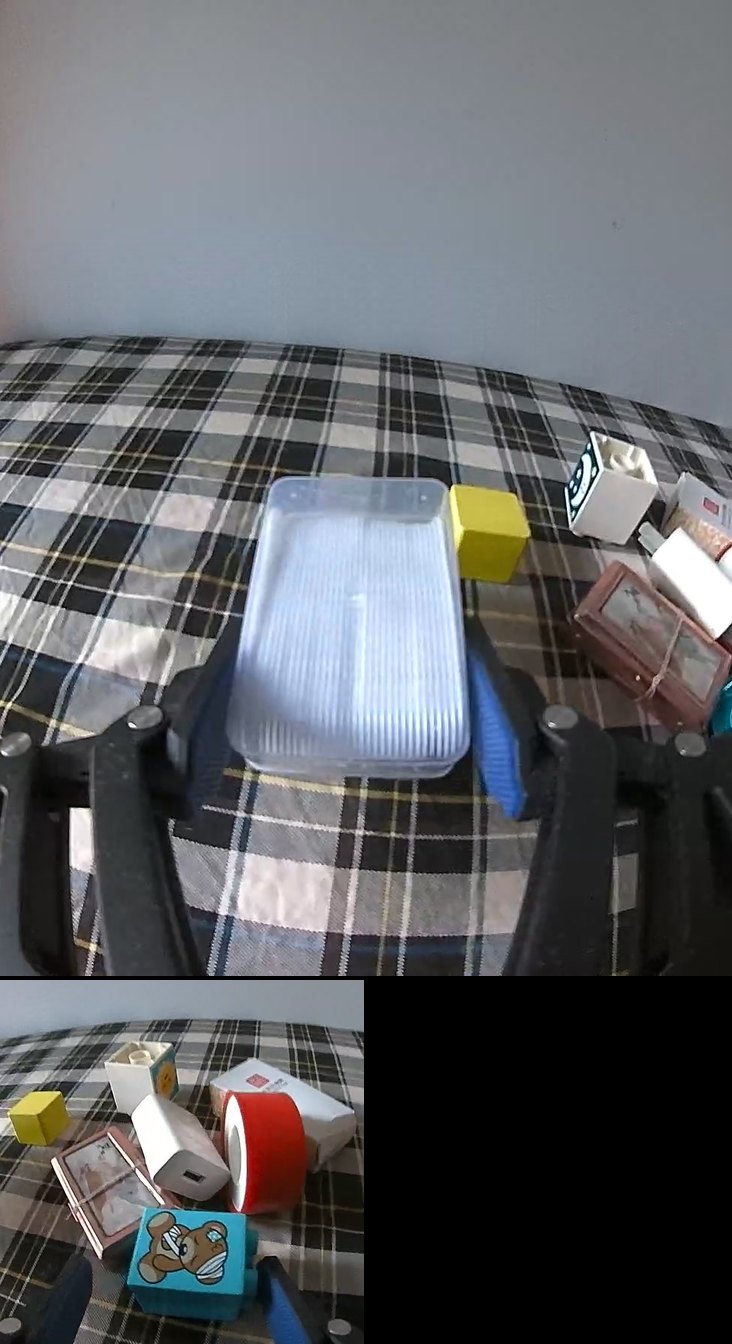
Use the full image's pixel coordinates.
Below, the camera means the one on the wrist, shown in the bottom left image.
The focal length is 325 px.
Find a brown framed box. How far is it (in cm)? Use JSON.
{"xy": [111, 1183], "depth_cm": 14.8}
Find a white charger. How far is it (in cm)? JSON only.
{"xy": [179, 1152], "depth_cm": 12.8}
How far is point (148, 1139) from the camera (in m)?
0.145
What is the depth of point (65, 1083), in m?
0.253
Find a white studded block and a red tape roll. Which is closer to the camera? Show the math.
White studded block: pixel (139, 1077), depth ≈ 17.6 cm
Red tape roll: pixel (266, 1152), depth ≈ 10.9 cm
Compare the depths: 10.9 < 17.6
Answer: red tape roll
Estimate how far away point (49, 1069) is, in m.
0.275
